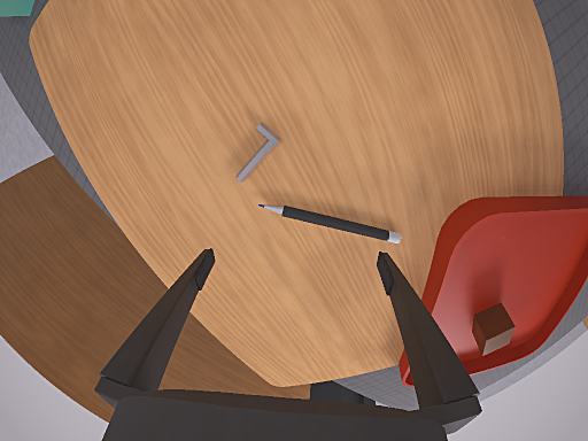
Looking at this photo, would you say the hex key at (260,153) is nearer to the camera than the block at (493,329)? True or false?
=> true
Is the separation between the pen at (334,223) and the camera under 24 cm? True or false?
=> true
Pixel (211,168) — depth in cm? Answer in a sentence.
=> The distance from the camera to pixel (211,168) is 18 cm.
